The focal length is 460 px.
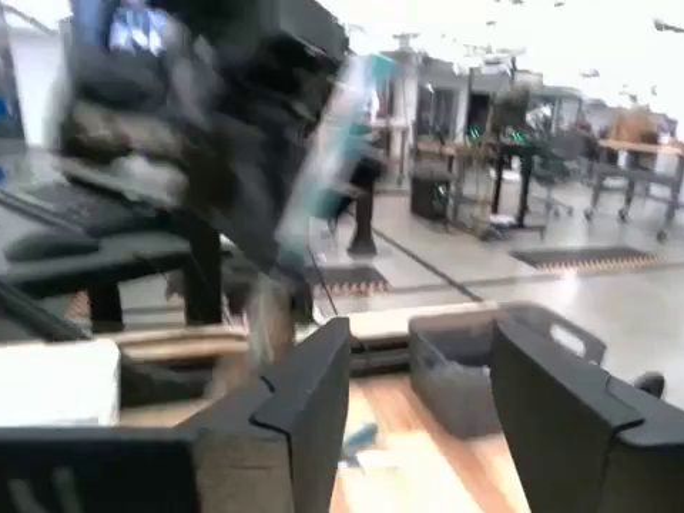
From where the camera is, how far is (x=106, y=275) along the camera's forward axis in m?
0.759

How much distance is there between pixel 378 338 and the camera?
0.622 m

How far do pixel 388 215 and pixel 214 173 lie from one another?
4.990m

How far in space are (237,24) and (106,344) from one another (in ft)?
1.105

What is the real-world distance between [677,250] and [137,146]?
5311mm

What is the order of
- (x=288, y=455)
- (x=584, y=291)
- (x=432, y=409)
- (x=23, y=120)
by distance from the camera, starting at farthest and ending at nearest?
(x=23, y=120) → (x=584, y=291) → (x=432, y=409) → (x=288, y=455)

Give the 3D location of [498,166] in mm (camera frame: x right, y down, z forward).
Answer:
(1678, -969, 4825)

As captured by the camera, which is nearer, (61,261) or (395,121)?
(61,261)

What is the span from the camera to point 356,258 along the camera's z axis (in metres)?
3.893

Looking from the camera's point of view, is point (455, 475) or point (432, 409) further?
point (432, 409)

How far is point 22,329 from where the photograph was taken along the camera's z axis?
1.485 ft

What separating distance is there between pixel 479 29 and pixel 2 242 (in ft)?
17.122

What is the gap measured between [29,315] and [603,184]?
5.545m

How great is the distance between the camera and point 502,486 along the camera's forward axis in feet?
1.308

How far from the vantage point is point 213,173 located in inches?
9.50

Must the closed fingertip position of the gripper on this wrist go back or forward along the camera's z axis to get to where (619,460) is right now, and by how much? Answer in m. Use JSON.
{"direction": "back", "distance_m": 0.051}

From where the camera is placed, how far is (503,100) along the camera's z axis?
4.594m

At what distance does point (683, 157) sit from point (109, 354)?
5.706m

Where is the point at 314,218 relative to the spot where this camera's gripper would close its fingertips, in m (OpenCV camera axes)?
(-0.033, -0.038, 0.134)

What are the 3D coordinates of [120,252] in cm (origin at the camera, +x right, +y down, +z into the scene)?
(-36.3, -0.6, 79.1)

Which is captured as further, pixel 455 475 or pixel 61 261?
pixel 61 261

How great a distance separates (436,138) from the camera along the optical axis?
5.184 metres

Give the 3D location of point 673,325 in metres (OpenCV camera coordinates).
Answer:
(2.083, 0.435, 2.718)

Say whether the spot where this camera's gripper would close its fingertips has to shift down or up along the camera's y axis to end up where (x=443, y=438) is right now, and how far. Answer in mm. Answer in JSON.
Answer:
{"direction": "down", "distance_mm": 166}

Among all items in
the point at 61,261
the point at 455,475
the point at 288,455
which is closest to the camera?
the point at 288,455

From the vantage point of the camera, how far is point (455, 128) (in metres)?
5.130

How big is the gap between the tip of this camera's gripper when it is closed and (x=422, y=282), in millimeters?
3314
